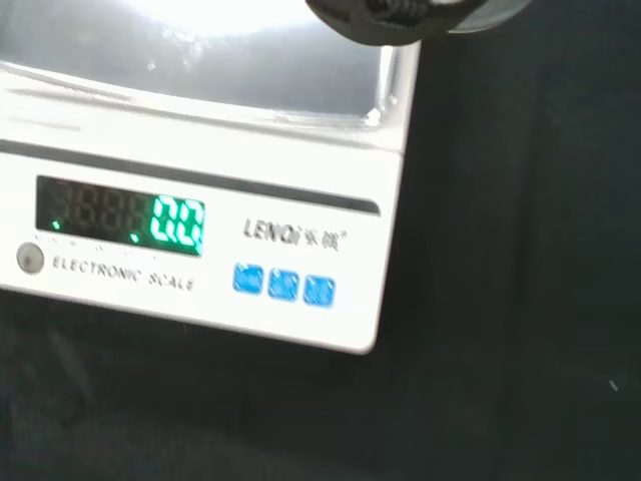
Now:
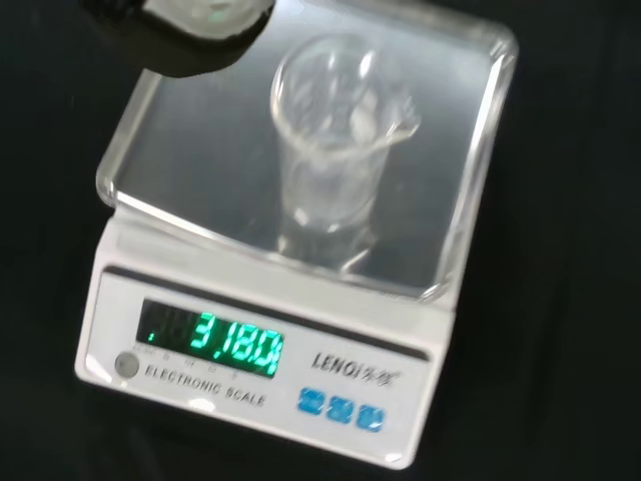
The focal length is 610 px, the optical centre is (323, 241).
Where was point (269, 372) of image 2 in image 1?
[197, 250]
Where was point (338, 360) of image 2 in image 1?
[272, 225]
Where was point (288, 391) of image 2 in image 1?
[221, 269]
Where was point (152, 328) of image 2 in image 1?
[54, 212]
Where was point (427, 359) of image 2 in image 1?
[376, 211]
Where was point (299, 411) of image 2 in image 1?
[237, 292]
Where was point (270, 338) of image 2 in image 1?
[193, 209]
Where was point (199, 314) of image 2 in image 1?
[106, 190]
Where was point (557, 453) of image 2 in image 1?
[548, 317]
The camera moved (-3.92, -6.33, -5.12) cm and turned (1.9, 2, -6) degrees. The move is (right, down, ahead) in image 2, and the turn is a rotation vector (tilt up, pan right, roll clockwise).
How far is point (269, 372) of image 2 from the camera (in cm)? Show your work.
Same point in image 1: (197, 250)
Lens distortion: small
Corrected for the turn = (197, 250) rotated by (-1.9, -2, 6) degrees = (173, 256)
Shift in y = 256 − 372 = -116 px
Pixels from centre = 256 − 241 = 15 px
Depth = (focal length × move down − pixels from centre × move ahead) ÷ shift = (610 × (-6.33) − 15 × (-5.12)) ÷ (-116) = (-3861.3 − (-76.8)) ÷ (-116) = -3784.5 ÷ (-116) = 32.6 cm
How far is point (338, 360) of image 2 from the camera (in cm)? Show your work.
Same point in image 1: (272, 225)
Lens distortion: small
Corrected for the turn = (272, 225) rotated by (-1.9, -2, 6) degrees = (251, 239)
Shift in y = 239 − 360 = -121 px
Pixels from centre = 239 − 241 = -2 px
Depth = (focal length × move down − pixels from centre × move ahead) ÷ shift = (610 × (-6.33) − (-2) × (-5.12)) ÷ (-121) = (-3861.3 − 10.24) ÷ (-121) = -3871.54 ÷ (-121) = 32.0 cm
